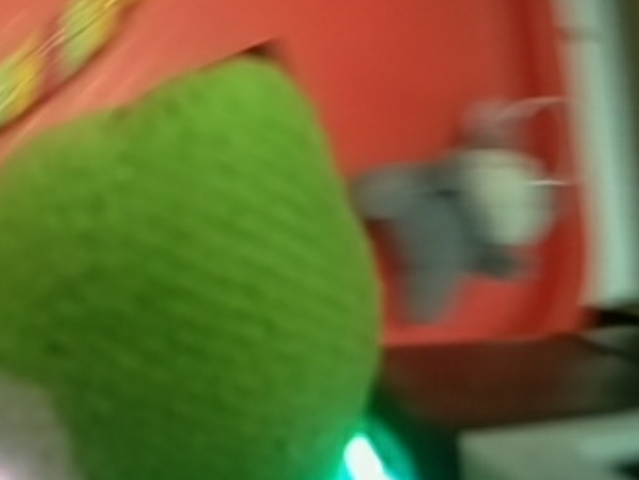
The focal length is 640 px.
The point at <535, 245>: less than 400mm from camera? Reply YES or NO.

YES

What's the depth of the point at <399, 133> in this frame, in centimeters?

The camera is 24.6cm from the point at <399, 133>.

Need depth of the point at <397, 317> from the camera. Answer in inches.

9.7in, roughly.

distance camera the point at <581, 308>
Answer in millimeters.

It's 277mm away.

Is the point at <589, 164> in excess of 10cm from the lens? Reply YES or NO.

YES

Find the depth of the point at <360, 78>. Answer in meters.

Roughly 0.239m.

